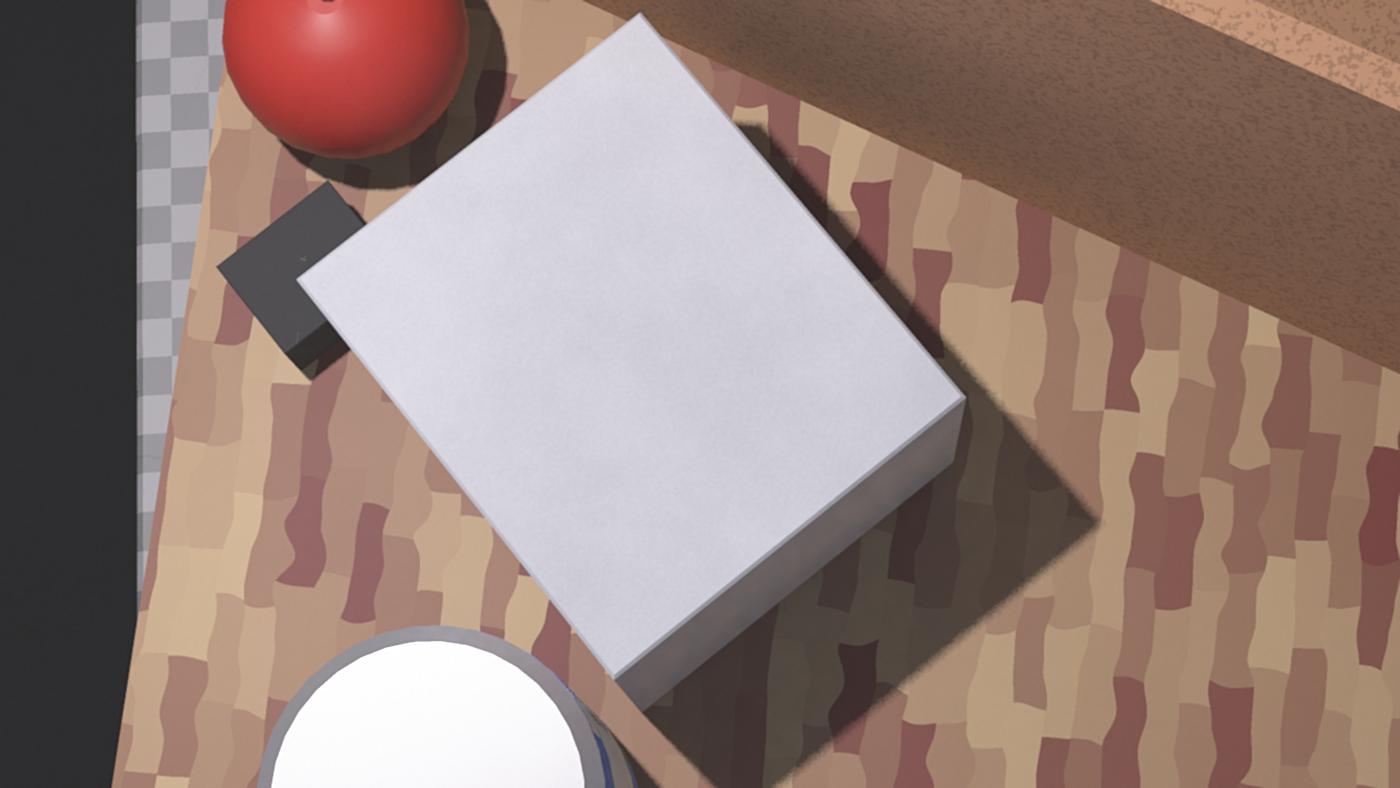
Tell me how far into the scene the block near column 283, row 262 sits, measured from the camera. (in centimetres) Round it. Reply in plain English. 69cm from the camera.
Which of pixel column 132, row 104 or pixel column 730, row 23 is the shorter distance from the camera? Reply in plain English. It looks like pixel column 730, row 23 is nearer.
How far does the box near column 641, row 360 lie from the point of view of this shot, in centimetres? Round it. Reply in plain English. 62cm.
